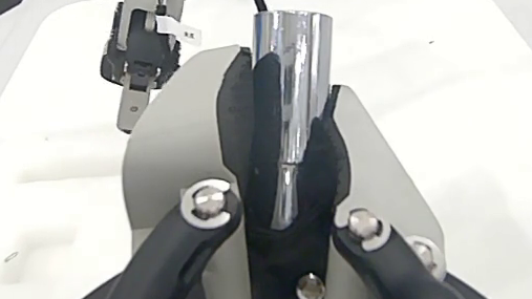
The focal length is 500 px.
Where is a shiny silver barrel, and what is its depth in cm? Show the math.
Pixel: (296, 36)
Opposite edges: (292, 11), (292, 221)
Size in pixels = 221 - 11 = 210 px
Real size ≈ 5.2 cm
Distance from the camera = focal length · real size / size in pixels = 500 · 5.2 / 210 = 12.4 cm
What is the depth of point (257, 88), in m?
0.13
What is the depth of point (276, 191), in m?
0.12
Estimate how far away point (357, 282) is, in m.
0.09
